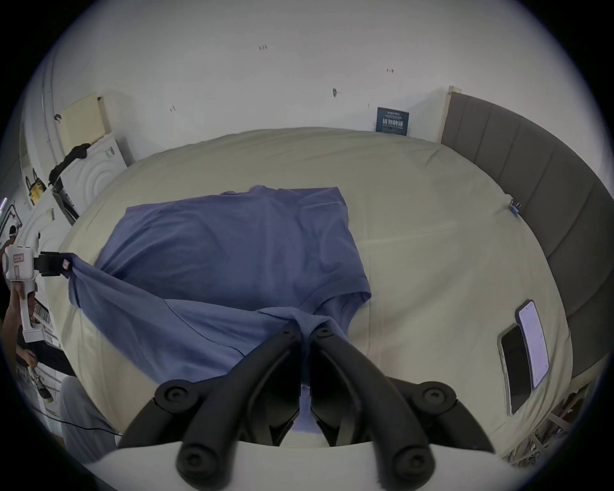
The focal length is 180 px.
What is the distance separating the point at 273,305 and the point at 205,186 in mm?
372

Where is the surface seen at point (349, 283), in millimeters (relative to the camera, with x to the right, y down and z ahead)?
(50, 43, 205)

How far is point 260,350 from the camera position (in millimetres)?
74

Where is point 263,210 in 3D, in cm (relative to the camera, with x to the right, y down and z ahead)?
(-7.3, -5.9, 29.4)

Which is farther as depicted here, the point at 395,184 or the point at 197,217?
the point at 395,184

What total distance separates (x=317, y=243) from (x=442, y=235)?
0.725 feet

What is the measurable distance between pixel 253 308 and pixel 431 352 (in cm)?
22.1

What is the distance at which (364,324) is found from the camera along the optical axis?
188mm

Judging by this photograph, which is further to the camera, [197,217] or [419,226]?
[197,217]

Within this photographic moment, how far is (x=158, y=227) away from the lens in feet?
0.997

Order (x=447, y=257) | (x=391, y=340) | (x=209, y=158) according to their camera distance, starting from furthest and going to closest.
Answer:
1. (x=209, y=158)
2. (x=447, y=257)
3. (x=391, y=340)

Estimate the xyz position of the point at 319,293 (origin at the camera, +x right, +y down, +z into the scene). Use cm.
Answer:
(1.5, 5.6, 20.7)

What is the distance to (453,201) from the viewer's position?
0.311 meters

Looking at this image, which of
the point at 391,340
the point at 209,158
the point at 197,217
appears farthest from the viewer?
the point at 209,158

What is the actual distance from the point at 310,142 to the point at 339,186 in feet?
1.043

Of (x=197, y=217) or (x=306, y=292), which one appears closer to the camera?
(x=306, y=292)

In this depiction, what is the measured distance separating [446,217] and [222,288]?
0.404 meters

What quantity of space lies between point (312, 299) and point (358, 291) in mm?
55

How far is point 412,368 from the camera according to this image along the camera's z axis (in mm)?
149

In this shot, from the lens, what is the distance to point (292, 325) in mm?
101

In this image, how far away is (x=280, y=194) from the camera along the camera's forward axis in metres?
0.316

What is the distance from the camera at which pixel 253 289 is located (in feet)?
0.719

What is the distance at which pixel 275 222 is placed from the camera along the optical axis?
0.902 ft
